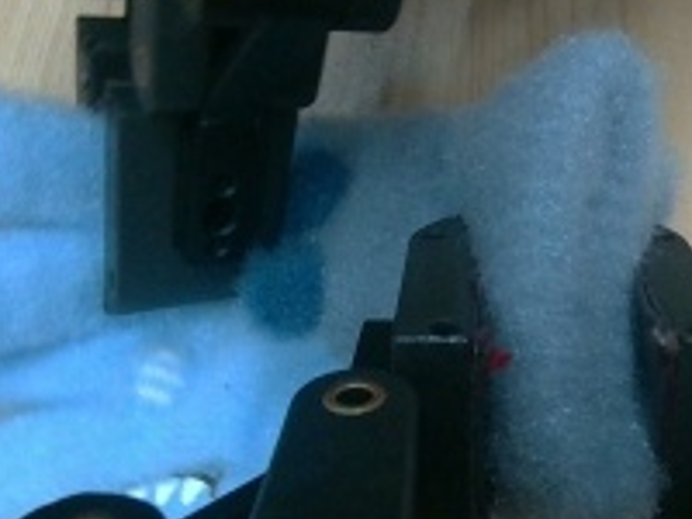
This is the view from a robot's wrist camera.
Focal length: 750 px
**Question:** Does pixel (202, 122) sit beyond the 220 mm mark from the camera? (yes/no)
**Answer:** no

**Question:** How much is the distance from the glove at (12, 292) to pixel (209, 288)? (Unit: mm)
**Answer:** 25

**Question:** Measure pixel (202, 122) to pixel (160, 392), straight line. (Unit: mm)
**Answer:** 37

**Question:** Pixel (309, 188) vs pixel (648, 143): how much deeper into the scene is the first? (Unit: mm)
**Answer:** 22

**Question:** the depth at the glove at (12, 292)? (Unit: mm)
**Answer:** 104

